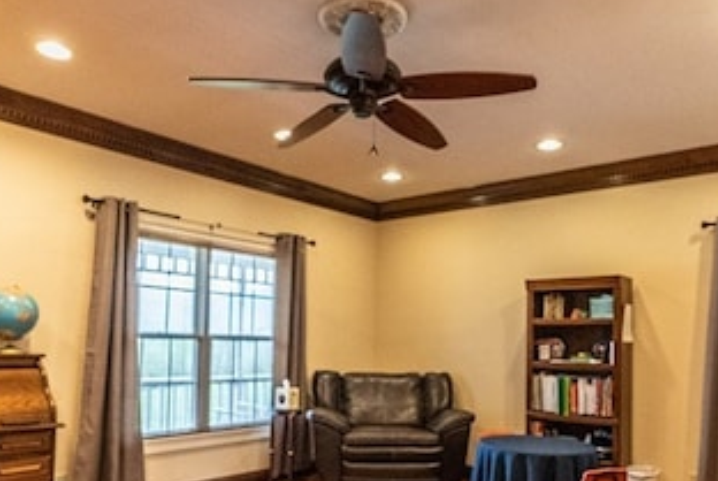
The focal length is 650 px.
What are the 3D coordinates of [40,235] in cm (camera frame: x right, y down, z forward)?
(-215, -1, 447)

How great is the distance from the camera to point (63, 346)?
4490 millimetres

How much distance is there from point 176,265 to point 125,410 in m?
1.30

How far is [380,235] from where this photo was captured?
7.24m

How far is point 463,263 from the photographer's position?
646cm

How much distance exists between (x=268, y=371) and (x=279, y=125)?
2354 millimetres

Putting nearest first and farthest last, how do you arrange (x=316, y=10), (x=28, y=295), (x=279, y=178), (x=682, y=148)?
(x=316, y=10)
(x=28, y=295)
(x=682, y=148)
(x=279, y=178)

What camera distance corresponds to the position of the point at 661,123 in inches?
177

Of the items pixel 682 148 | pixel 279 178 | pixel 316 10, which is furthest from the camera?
pixel 279 178

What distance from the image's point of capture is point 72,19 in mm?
3352

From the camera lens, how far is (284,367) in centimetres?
585

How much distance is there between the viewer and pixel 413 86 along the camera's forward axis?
3.03m

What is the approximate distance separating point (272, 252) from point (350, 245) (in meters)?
1.14

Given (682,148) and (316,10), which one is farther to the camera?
(682,148)

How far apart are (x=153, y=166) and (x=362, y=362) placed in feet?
9.90

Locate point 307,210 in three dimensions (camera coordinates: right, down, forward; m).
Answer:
(-0.50, -0.26, 6.48)

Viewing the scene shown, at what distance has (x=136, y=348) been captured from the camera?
15.6ft

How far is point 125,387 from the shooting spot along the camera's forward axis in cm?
461

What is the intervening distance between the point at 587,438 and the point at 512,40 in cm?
332

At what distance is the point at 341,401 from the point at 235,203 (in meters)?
2.05

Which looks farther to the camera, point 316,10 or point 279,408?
point 279,408

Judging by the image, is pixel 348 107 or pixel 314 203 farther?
pixel 314 203

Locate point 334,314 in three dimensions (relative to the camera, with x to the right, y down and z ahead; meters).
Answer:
(-0.24, 0.78, 6.65)
